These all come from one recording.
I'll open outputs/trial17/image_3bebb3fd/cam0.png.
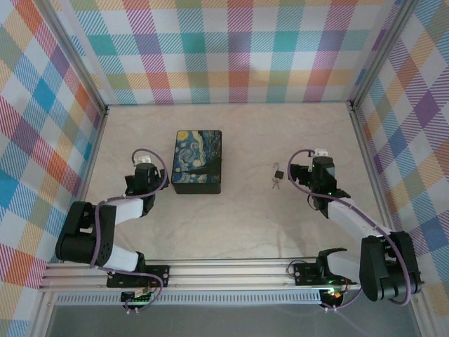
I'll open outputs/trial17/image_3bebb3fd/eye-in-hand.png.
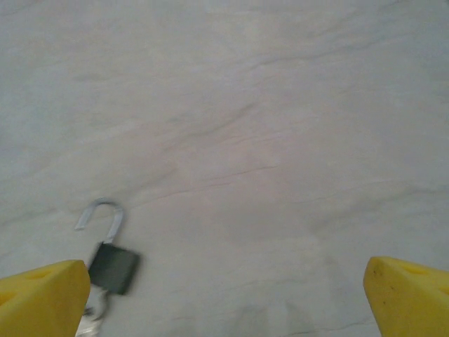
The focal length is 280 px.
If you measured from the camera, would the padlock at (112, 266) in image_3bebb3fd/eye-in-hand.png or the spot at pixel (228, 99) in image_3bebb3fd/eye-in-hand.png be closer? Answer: The padlock at (112, 266) in image_3bebb3fd/eye-in-hand.png
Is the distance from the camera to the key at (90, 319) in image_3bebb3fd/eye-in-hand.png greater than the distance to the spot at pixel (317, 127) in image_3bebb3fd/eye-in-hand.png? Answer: No
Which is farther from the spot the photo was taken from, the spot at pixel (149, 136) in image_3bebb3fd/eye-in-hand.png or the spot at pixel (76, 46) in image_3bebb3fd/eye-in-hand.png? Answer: The spot at pixel (76, 46) in image_3bebb3fd/eye-in-hand.png
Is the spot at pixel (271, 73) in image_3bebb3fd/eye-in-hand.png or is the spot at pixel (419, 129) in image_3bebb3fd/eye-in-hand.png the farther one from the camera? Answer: The spot at pixel (271, 73) in image_3bebb3fd/eye-in-hand.png
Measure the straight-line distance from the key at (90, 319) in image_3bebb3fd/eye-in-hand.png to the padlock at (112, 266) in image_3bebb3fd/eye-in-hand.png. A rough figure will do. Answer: 4 cm
